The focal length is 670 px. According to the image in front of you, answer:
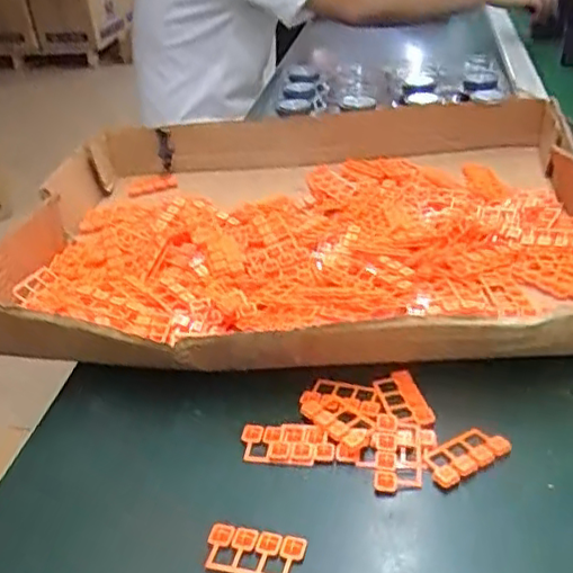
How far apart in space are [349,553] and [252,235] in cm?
33.2

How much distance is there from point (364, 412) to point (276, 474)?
0.072 m

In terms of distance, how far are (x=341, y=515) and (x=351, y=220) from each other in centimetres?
33.9

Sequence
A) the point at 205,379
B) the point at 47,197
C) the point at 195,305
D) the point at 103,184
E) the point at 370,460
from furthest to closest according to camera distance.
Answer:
the point at 103,184, the point at 47,197, the point at 195,305, the point at 205,379, the point at 370,460

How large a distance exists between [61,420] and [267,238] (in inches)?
9.70

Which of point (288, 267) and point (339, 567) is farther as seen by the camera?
point (288, 267)

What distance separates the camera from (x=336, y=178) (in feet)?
2.370

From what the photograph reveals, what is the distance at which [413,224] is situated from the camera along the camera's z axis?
0.618 metres

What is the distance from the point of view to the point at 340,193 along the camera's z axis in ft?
2.308

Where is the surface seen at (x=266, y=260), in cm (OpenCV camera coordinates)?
(-1.7, -2.2, 59.0)

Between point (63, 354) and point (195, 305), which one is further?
point (195, 305)

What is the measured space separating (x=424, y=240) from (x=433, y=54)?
0.811m

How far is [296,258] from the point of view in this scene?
0.590 metres

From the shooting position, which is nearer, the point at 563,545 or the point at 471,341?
the point at 563,545

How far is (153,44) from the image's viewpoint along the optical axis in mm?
1337

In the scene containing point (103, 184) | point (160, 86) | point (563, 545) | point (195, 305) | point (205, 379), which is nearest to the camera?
point (563, 545)

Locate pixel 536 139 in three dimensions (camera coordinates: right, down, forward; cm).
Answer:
(26.4, -15.5, 71.6)

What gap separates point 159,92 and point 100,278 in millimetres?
879

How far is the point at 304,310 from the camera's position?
0.510 m

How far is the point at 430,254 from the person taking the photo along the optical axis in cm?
57.7

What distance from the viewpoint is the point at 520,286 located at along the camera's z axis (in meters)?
0.530

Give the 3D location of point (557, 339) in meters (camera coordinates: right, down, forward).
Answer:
(0.178, 0.035, 0.434)

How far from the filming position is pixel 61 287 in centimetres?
55.4
